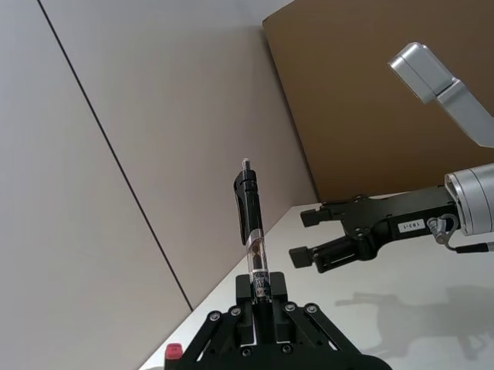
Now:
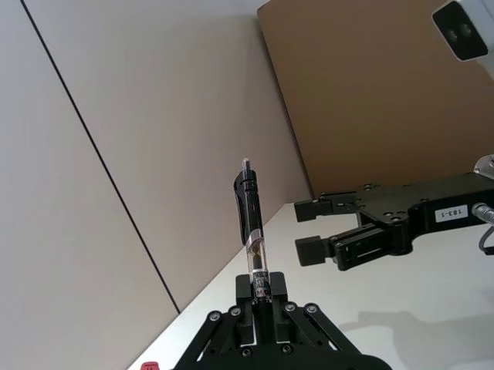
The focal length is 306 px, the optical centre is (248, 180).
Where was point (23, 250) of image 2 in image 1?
[46, 246]
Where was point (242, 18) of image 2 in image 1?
[248, 27]
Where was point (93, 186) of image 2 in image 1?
[109, 186]
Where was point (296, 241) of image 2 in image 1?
moved
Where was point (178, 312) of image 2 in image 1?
[191, 310]
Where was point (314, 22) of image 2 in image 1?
[317, 30]
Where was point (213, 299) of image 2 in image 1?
[225, 297]
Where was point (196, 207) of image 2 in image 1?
[206, 208]
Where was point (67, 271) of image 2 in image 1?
[86, 267]
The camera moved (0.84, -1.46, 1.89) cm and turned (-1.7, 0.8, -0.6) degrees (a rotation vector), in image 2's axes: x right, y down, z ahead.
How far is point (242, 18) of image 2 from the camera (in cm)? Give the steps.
Match in image 1: (248, 27)
Lens distortion: small
Corrected for the turn = (248, 27) rotated by (1.7, -0.8, 0.6) degrees = (245, 15)
Parallax in x = 245 - 242 = 3 px, too small to triangulate
Depth by eye ≈ 81.8 cm
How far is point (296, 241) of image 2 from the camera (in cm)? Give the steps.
Match in image 1: it moved, so can't triangulate
Depth by eye ≈ 21.6 cm
